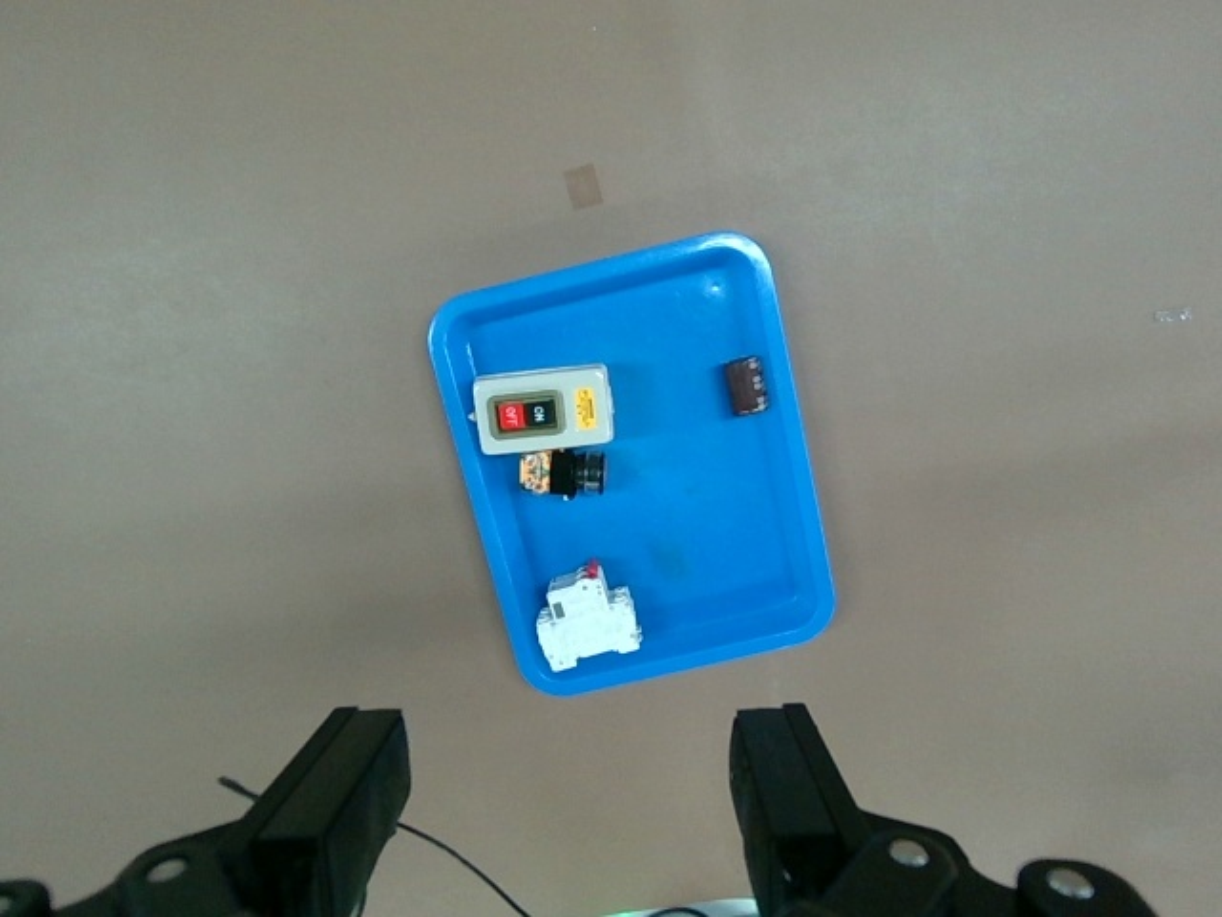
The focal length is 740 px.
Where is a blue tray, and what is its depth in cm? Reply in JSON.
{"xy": [707, 524], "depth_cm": 61.7}
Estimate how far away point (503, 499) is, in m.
0.595
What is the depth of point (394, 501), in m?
0.613
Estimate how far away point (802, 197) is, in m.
0.568
